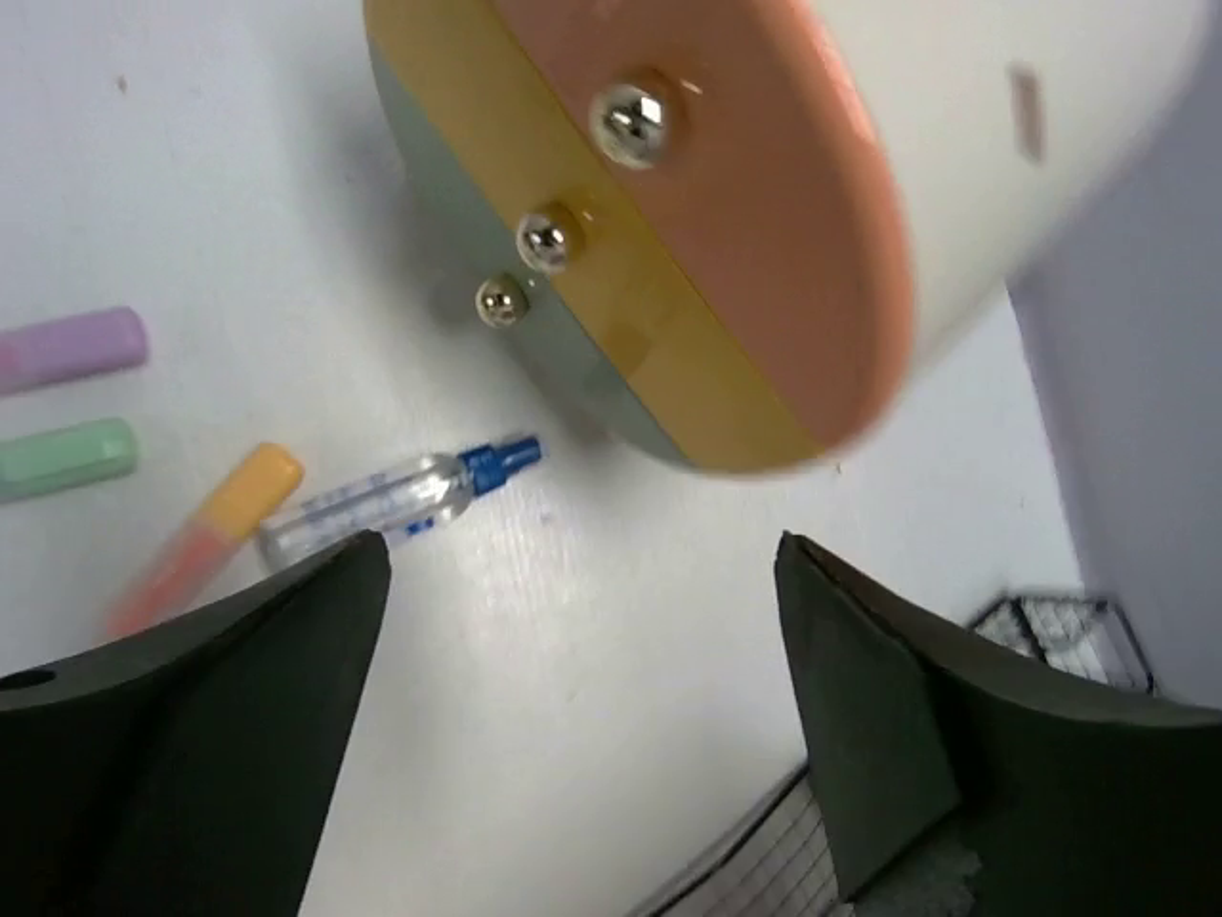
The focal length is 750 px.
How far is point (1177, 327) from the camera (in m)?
0.42
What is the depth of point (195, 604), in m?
0.32
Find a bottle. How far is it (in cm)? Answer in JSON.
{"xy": [384, 501], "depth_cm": 33.2}
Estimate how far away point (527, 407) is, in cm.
37.9
